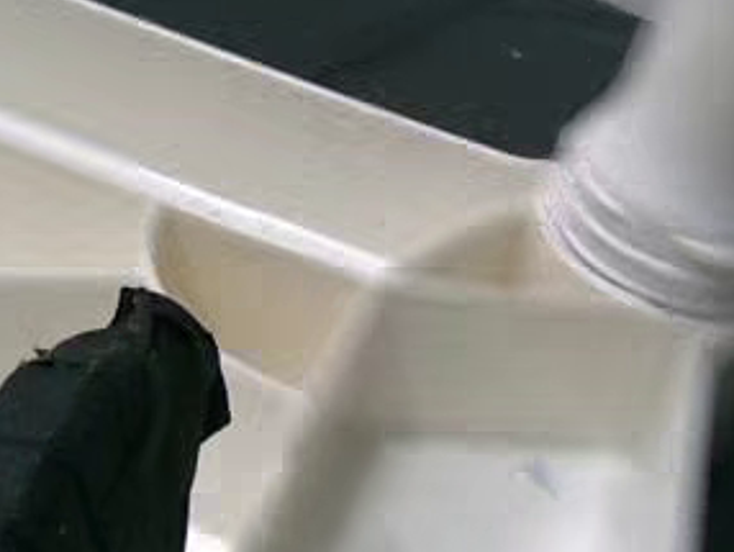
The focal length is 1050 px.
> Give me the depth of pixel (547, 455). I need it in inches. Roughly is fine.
Approx. 9 in
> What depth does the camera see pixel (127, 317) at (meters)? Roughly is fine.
Approx. 0.10 m
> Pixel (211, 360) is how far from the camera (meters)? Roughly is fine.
Approx. 0.10 m
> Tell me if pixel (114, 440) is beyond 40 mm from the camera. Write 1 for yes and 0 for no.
1
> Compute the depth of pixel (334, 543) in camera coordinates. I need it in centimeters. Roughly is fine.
Approx. 19 cm
